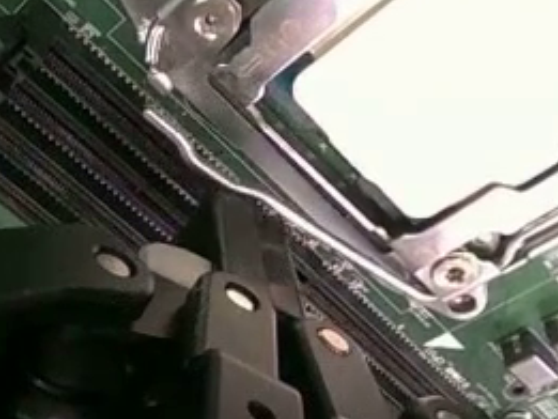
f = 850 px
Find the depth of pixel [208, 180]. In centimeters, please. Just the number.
16.7
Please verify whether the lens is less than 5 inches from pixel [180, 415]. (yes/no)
Yes
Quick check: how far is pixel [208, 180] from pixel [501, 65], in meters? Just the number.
0.057
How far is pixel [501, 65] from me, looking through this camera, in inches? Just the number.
5.6
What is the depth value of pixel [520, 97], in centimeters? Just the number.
14.7
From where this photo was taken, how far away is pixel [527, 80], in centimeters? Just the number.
14.5
